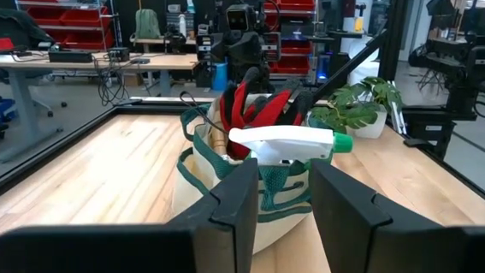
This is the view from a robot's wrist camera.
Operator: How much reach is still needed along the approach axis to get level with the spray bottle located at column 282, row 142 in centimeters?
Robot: 9.4 centimeters
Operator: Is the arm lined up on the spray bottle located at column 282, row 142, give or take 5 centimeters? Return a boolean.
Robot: true
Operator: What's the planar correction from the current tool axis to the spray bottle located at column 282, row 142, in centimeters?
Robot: right by 0.7 centimeters, down by 2.8 centimeters
